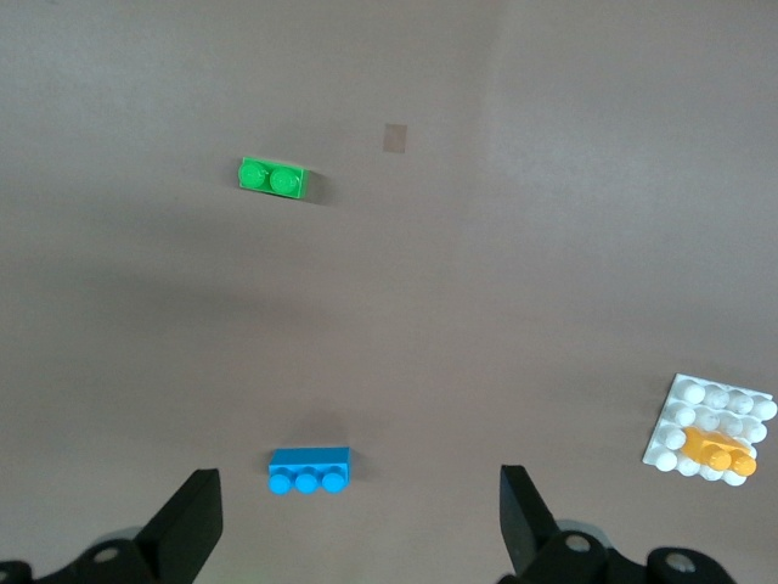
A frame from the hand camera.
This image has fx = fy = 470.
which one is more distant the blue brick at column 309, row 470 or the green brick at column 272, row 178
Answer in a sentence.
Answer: Comparing how far the blue brick at column 309, row 470 and the green brick at column 272, row 178 are from the camera, the farther is the blue brick.
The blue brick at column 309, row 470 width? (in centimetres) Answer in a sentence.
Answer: The blue brick at column 309, row 470 has a width of 5.5cm.
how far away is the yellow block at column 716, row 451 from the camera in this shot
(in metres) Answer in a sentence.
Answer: In this image, the depth of the yellow block at column 716, row 451 is roughly 0.564m.
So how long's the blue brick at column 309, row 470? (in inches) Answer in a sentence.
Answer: The estimate for the length of the blue brick at column 309, row 470 is 3.9in.
